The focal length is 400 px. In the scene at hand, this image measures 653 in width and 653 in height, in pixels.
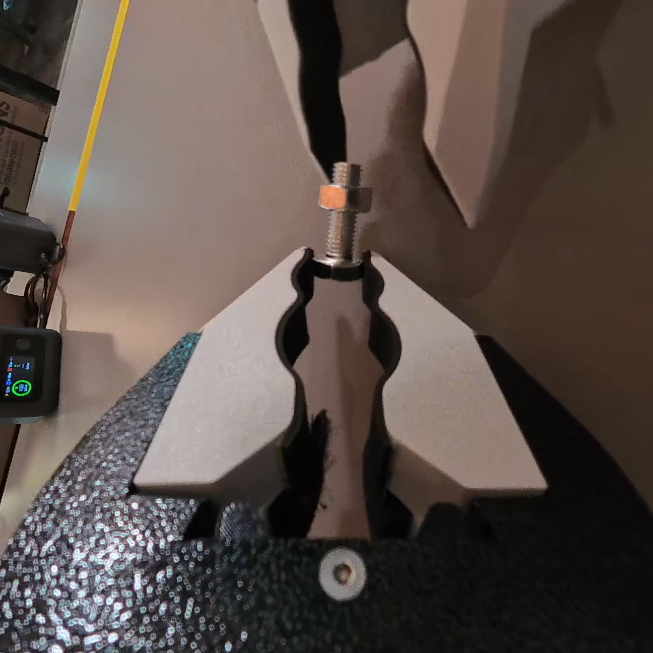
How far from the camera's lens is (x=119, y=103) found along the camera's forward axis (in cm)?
35.3

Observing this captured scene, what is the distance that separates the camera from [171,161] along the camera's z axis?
275mm

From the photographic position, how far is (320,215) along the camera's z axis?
17.5cm

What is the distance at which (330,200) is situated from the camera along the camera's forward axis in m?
0.12

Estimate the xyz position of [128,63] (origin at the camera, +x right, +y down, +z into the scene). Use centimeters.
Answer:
(-18.1, -24.3, 35.2)

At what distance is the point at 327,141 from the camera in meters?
0.14

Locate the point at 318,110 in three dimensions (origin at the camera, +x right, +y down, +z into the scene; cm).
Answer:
(-0.3, -7.3, 12.8)

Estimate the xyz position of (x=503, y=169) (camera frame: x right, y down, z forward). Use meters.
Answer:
(0.057, -0.051, 0.123)

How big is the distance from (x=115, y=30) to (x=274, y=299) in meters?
0.46

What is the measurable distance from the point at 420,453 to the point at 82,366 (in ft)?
1.10

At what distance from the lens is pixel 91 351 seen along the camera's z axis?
0.32 m

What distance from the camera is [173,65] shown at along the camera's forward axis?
29.0 cm

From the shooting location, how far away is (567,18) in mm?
114

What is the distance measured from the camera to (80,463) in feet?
0.23
